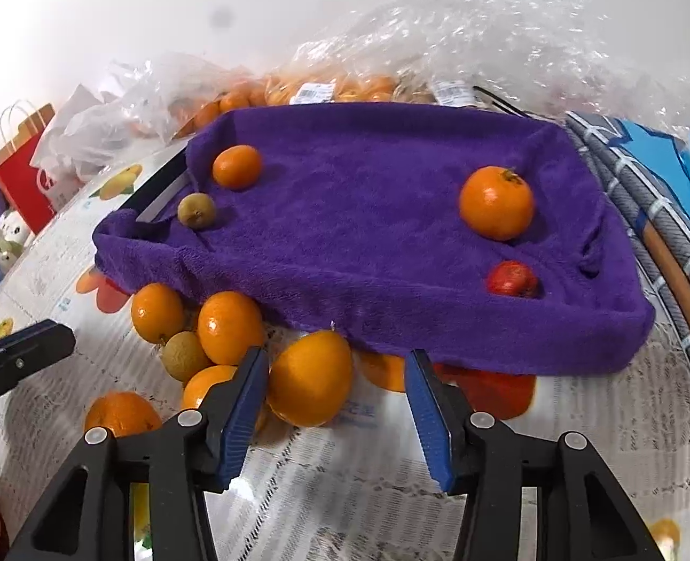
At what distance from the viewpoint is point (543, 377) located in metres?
0.125

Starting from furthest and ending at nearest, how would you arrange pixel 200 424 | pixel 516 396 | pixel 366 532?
pixel 516 396
pixel 366 532
pixel 200 424

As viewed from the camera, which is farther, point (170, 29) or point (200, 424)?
point (170, 29)

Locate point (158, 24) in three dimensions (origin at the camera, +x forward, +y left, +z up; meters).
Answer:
(0.371, 0.322, 0.443)

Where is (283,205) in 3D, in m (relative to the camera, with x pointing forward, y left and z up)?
(0.224, 0.043, 0.052)

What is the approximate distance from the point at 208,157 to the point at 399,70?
9.31 inches

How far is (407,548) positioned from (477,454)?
0.190 feet

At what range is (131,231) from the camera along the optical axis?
19.6 cm

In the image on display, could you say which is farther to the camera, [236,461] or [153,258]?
[153,258]

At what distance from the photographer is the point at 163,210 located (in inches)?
9.23

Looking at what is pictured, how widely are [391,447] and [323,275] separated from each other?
7.4 centimetres

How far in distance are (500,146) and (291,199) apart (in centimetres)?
17.3

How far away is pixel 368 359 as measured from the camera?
5.75 inches

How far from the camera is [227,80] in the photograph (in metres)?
0.354

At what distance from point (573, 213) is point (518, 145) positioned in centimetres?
9.0

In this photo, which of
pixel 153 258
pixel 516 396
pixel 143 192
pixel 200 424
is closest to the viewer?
pixel 200 424

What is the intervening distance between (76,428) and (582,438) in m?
0.226

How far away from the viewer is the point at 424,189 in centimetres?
21.7

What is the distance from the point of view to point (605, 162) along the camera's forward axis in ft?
0.548

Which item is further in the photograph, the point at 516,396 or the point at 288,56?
the point at 288,56

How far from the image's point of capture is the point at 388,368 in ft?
0.465

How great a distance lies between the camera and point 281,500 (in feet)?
0.348

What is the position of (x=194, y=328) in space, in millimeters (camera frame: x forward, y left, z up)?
(159, 79, -26)
